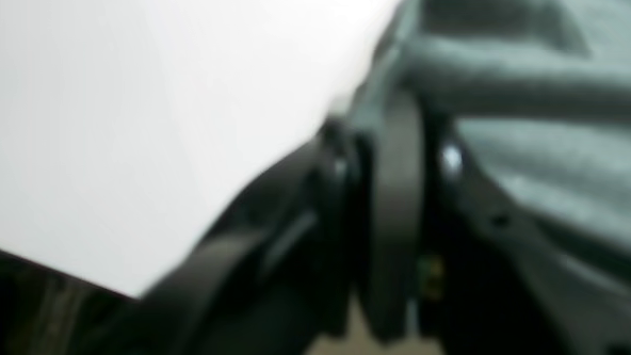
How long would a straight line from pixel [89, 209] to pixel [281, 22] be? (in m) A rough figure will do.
0.09 metres
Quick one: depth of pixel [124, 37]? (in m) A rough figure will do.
0.21 metres
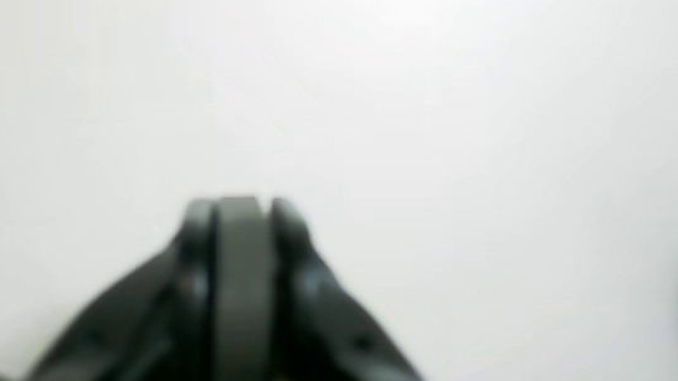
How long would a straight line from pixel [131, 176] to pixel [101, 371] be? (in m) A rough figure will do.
0.08 metres
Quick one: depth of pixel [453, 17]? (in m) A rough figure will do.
0.17 metres
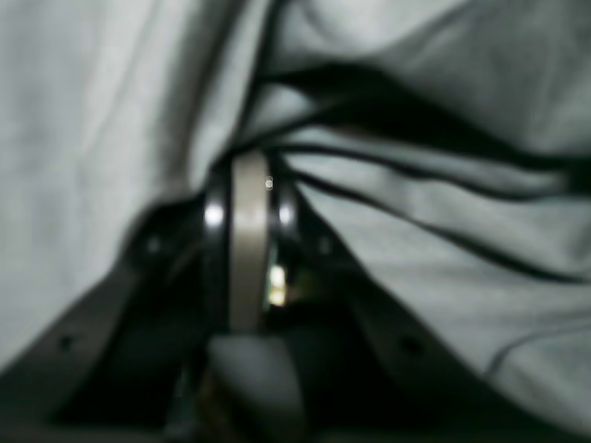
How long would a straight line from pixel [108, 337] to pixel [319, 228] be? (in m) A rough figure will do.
0.05 metres
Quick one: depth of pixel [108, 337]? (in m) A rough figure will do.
0.06 metres
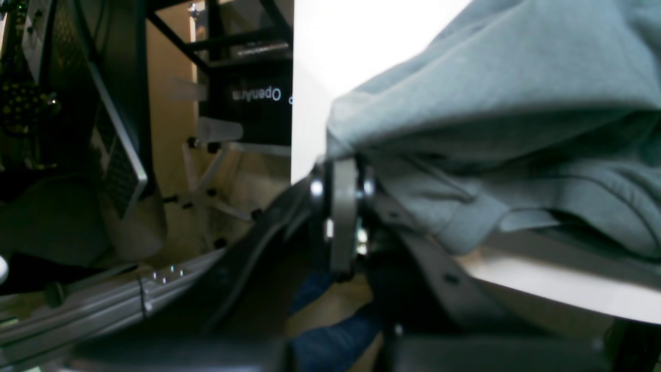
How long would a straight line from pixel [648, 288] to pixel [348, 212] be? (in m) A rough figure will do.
0.22 metres
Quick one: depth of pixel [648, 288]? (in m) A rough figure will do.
0.18 metres
